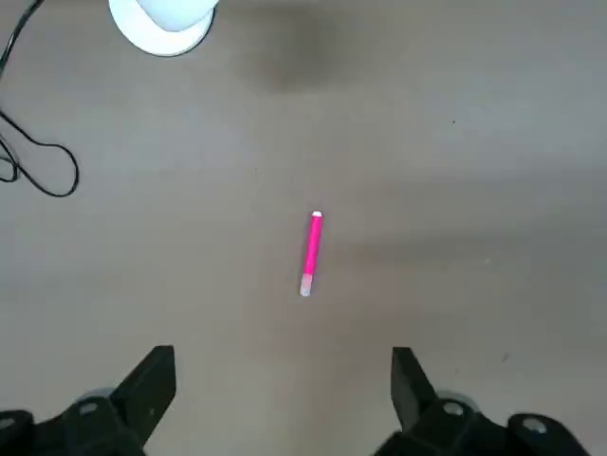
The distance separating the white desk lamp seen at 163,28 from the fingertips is 26.4 cm.
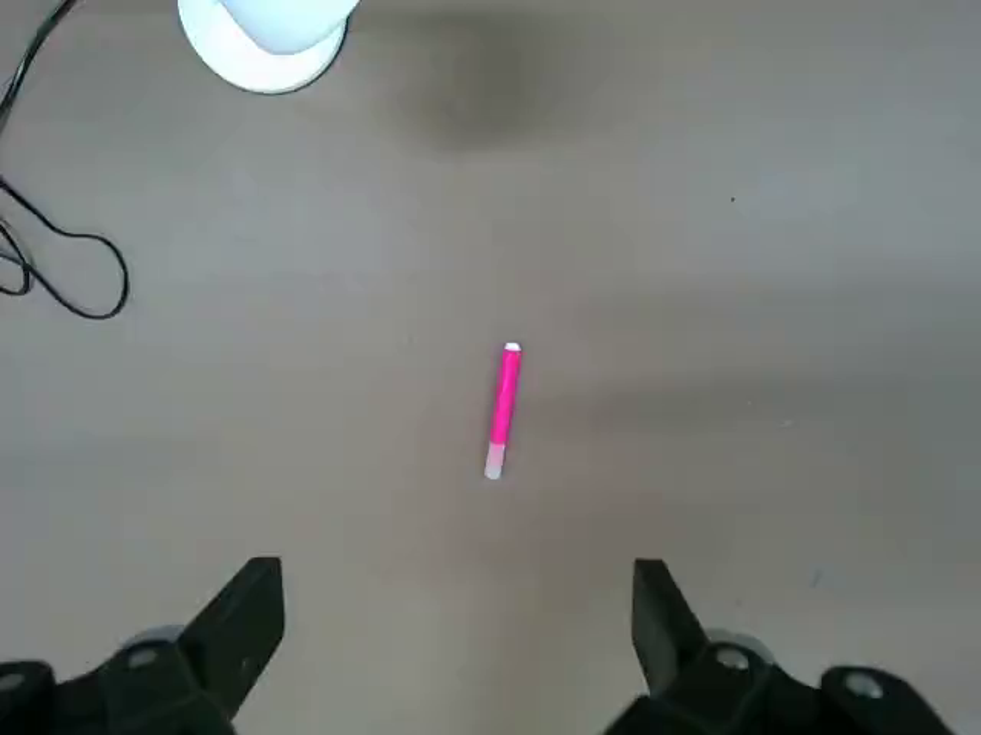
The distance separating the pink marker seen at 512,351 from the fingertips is 40.6 cm.
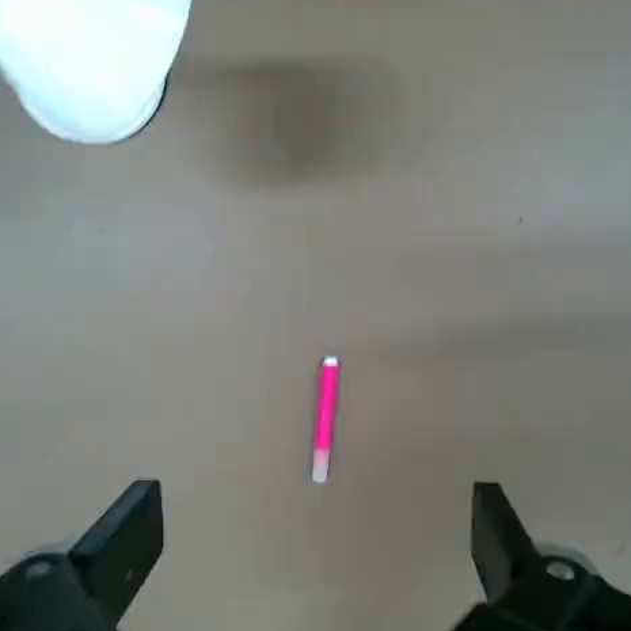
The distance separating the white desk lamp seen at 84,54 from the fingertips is 21.4 cm.
